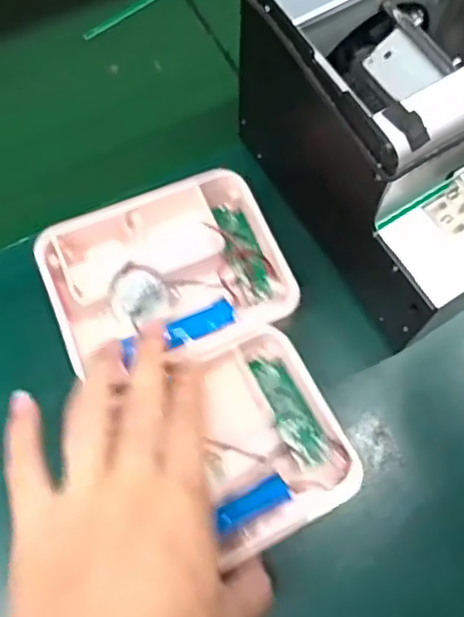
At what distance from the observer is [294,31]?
0.29 metres

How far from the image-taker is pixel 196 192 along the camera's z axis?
0.38 metres

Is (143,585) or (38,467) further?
(38,467)

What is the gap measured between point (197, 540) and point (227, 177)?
20.6 centimetres

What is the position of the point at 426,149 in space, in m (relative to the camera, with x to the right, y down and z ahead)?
(0.089, -0.073, 0.283)

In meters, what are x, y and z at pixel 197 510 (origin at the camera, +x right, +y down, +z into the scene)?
(-0.014, 0.084, 0.273)

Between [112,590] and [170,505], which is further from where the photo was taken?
[170,505]

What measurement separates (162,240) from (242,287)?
0.183ft

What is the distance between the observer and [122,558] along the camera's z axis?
252 millimetres

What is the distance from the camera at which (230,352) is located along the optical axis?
1.119ft

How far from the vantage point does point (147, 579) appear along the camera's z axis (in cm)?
24.9

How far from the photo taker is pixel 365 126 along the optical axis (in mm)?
276

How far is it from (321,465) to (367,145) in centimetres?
17.1

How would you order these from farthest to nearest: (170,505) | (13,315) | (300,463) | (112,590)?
(13,315), (300,463), (170,505), (112,590)

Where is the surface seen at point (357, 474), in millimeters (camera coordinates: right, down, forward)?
(63, 83, 321)

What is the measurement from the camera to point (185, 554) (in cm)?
26.0

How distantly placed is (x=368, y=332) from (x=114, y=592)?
0.22m

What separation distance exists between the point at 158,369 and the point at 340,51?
194mm

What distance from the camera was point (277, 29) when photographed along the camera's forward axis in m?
0.29

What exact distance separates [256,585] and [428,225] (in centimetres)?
19.6

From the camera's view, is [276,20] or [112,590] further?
[276,20]

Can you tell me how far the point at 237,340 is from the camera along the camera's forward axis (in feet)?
1.13

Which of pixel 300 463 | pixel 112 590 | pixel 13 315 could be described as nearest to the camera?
pixel 112 590
